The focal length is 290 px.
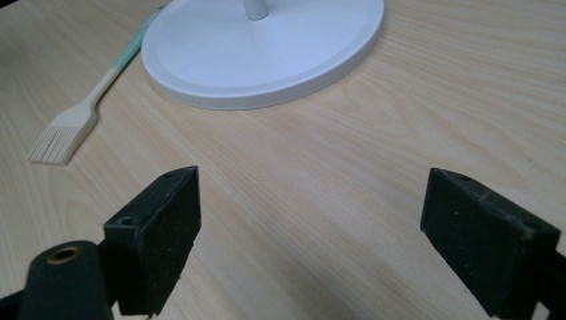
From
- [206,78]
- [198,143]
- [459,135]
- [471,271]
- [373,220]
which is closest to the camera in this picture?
[471,271]

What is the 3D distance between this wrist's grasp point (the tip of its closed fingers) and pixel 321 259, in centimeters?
4.6

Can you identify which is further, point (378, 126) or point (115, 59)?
point (115, 59)

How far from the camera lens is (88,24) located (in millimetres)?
319

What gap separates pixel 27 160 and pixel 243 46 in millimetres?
178

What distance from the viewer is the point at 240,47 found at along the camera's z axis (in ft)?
0.747

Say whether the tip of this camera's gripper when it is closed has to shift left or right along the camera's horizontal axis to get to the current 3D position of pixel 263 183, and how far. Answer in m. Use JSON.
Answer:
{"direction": "left", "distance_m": 0.020}

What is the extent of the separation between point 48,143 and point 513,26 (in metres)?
0.340

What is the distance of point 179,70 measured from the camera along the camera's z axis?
22.2 centimetres

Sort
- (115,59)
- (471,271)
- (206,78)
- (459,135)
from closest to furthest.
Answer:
(471,271)
(459,135)
(206,78)
(115,59)

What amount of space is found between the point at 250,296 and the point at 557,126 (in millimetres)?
181

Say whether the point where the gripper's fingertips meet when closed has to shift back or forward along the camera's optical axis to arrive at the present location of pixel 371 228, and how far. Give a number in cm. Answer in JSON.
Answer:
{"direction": "forward", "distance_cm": 2.7}

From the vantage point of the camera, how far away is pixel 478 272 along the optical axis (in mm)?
72

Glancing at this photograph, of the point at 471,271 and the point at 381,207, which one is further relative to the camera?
the point at 381,207

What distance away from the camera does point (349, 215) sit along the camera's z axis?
0.145 metres

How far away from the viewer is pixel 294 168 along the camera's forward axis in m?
0.166

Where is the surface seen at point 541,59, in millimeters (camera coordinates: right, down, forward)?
(164, -64, 183)

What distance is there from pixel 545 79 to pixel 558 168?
6.6 cm

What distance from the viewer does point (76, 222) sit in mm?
169

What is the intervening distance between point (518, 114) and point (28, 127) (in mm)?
341

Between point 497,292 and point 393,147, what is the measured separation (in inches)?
4.15

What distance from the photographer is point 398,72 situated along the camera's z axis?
7.78 inches

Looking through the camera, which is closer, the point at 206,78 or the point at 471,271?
the point at 471,271

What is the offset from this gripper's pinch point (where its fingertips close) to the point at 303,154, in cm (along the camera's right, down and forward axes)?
(0.3, -1.0, 5.8)

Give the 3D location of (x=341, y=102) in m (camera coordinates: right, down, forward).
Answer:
(0.038, -0.038, 0.190)

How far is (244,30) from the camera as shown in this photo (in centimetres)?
24.1

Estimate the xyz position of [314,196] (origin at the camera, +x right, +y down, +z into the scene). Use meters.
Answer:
(0.017, 0.019, 0.154)
